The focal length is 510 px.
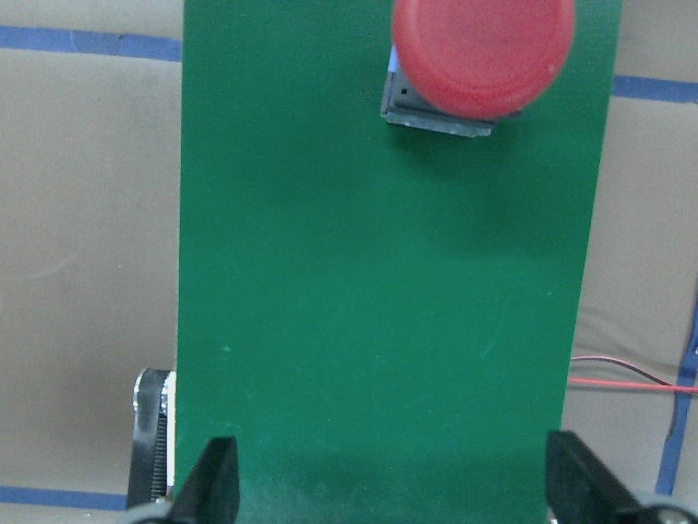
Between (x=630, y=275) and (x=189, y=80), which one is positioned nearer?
(x=189, y=80)

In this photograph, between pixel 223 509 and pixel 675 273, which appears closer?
pixel 223 509

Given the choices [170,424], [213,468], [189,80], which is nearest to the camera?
[213,468]

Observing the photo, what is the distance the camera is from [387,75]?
0.174 m

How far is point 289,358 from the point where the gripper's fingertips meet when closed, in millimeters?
52

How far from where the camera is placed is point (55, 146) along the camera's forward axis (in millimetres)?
248

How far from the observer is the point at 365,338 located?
192mm

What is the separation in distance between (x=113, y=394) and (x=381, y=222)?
0.595ft

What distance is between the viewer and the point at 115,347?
10.42 inches

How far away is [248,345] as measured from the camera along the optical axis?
192mm

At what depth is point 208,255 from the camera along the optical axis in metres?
0.185

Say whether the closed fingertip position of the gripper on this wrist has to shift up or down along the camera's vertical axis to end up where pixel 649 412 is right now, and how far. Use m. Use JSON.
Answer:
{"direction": "down", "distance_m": 0.024}

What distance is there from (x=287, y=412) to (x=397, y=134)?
112 mm

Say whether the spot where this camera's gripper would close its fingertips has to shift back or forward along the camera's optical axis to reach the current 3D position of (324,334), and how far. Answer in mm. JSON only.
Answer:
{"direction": "forward", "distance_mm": 31}

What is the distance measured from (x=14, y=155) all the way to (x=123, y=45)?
7.7 centimetres

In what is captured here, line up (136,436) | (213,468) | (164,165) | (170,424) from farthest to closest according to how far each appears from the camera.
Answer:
(164,165) > (136,436) > (170,424) > (213,468)

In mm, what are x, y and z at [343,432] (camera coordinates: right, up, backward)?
(-3, -67, -198)

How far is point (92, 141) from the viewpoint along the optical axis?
0.248 m

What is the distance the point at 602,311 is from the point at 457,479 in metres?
0.125

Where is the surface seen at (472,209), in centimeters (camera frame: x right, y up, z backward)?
(4.4, 1.9, -18.4)

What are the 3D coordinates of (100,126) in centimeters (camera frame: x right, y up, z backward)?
(-12.2, 6.6, -24.6)

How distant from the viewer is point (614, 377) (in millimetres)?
271

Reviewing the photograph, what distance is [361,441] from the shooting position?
0.653 feet

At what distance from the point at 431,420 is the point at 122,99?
0.671 feet

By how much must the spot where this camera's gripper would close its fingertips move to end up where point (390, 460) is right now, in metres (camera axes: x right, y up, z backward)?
(0.004, -0.021, -0.040)

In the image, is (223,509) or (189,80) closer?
(223,509)

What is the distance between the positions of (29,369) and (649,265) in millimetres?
328
